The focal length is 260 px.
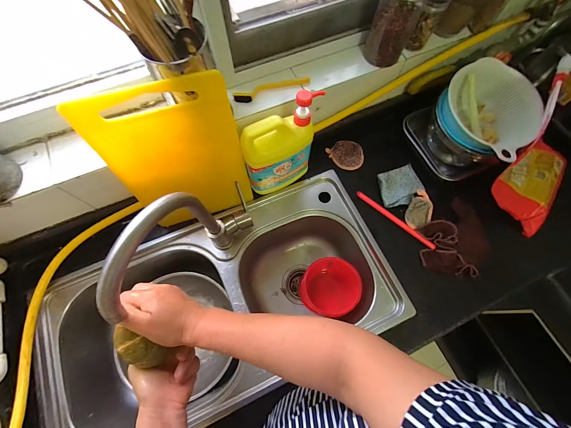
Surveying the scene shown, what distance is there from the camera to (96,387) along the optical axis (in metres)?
0.559

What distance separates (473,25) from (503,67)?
115mm

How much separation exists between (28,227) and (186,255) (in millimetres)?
343

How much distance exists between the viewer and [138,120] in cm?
40.8

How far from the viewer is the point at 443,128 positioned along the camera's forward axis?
0.610 m

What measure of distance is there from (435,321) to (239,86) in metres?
0.632

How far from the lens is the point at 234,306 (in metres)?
0.570

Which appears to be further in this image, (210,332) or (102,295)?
(210,332)

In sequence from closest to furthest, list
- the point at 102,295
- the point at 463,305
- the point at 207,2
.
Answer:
1. the point at 102,295
2. the point at 207,2
3. the point at 463,305

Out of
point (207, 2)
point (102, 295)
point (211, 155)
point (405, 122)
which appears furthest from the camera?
point (405, 122)

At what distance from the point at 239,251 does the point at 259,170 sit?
201 mm

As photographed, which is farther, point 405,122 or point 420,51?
point 405,122

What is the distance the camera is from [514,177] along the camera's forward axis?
23.27 inches

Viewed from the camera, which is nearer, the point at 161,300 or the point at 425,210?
the point at 161,300

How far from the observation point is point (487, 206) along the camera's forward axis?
57.8 cm

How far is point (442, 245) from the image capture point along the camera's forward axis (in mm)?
587

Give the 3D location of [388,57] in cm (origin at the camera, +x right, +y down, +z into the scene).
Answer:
(21.8, -33.1, 55.4)

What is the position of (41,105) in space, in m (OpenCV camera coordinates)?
(-0.421, -0.187, 0.452)

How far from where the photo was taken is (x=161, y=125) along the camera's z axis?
1.396 ft

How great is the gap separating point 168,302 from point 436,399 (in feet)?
1.050

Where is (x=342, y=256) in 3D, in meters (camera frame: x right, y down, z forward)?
(0.160, 0.118, 0.737)

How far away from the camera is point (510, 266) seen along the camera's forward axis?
71.6 cm

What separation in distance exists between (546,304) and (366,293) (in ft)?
1.422
